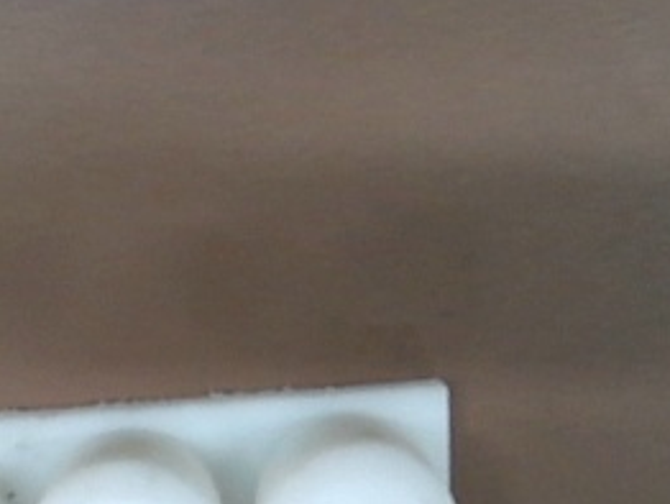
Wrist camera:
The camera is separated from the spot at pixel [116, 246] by 5.5 in.
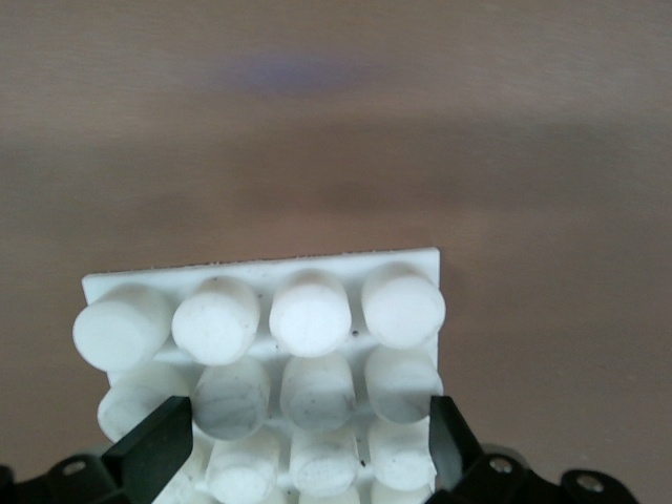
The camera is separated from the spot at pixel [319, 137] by 5.4 in.
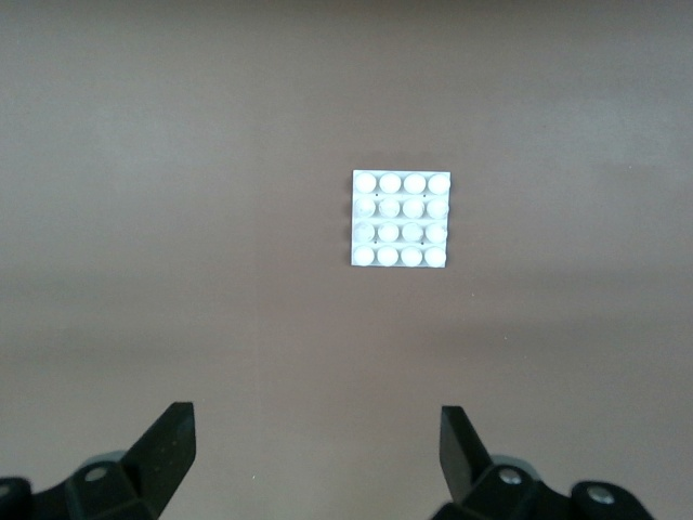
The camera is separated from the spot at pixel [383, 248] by 22.3 in.
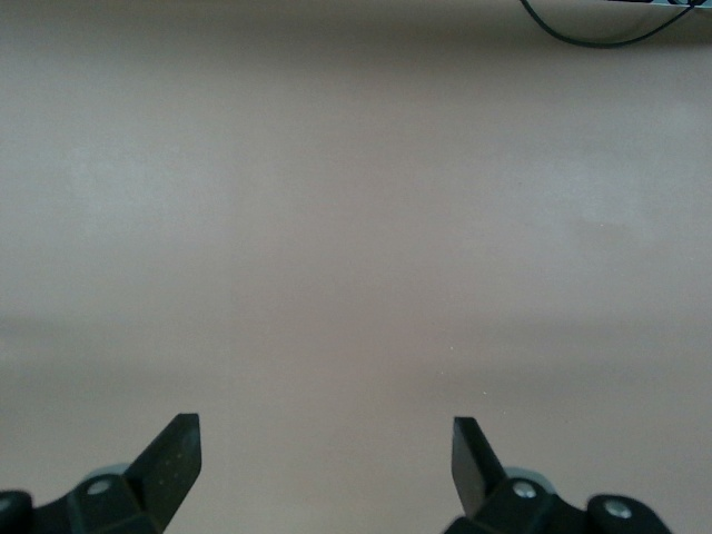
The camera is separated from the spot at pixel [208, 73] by 21.4 in.
